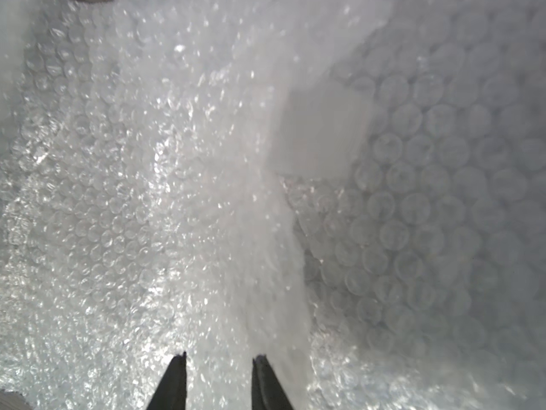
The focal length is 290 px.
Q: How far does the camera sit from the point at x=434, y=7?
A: 109 millimetres
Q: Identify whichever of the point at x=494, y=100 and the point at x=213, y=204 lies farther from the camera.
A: the point at x=213, y=204
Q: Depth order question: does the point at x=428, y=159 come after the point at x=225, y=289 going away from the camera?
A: no
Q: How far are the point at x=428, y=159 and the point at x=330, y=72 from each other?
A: 46 millimetres
